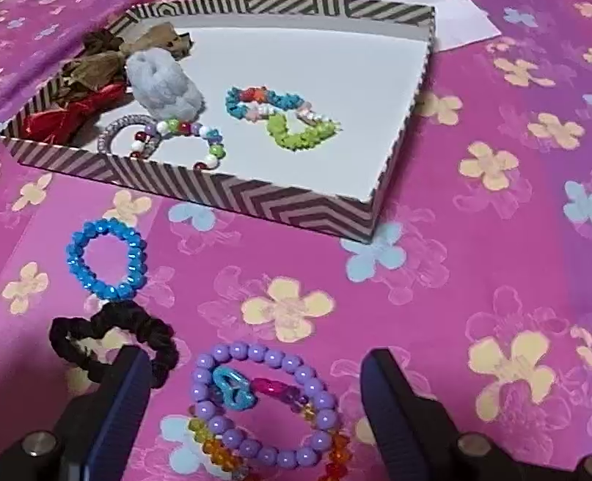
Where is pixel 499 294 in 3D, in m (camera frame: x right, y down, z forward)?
(0.108, 0.028, 0.218)

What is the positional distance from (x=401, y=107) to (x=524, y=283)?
0.514ft

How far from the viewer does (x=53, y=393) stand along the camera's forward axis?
0.720 feet

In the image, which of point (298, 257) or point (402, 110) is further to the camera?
point (402, 110)

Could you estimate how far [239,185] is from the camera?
245mm

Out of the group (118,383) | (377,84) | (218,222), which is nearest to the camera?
(118,383)

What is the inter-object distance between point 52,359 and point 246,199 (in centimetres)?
15.1

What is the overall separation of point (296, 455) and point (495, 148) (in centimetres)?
22.8

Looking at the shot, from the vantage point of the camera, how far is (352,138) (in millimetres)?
299

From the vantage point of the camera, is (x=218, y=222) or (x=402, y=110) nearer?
(x=218, y=222)

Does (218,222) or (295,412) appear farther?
(218,222)

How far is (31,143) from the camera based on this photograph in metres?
0.31

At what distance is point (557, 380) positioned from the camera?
185mm

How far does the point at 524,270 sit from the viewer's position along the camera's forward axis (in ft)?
0.73

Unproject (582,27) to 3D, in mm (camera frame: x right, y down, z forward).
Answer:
(307, -220, 362)

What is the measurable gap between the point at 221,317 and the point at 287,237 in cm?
6.1

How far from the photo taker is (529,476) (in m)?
0.07

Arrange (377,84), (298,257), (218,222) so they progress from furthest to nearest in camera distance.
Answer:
(377,84) > (218,222) > (298,257)

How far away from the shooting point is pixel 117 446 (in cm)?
8.2

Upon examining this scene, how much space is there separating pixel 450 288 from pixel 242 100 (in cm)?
21.6

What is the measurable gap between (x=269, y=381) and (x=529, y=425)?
0.13 meters

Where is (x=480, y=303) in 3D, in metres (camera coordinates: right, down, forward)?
(0.096, 0.032, 0.218)

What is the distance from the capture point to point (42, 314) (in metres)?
0.25
